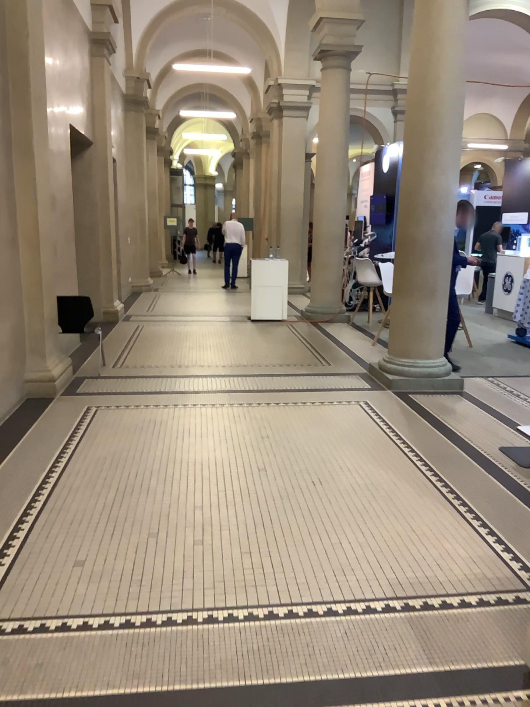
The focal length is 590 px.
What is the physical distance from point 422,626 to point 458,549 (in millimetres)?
646

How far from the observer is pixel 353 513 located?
315cm

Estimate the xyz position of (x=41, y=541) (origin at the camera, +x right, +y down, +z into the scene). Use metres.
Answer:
(-1.07, 0.94, 2.83)

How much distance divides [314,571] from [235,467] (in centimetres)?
120

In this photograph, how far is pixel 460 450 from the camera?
160 inches

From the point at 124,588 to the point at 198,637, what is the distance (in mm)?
450

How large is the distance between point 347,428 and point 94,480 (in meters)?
1.93

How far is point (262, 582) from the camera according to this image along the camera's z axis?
8.34ft

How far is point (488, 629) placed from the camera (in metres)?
2.27

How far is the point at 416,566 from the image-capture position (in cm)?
268

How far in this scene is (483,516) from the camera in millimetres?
3143

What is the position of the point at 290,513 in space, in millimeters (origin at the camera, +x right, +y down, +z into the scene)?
(138, 892, 3141)

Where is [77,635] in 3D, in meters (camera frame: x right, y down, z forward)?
(-0.69, 1.08, 2.20)

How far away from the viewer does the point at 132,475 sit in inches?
141

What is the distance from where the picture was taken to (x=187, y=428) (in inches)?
175

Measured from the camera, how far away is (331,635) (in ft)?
7.31
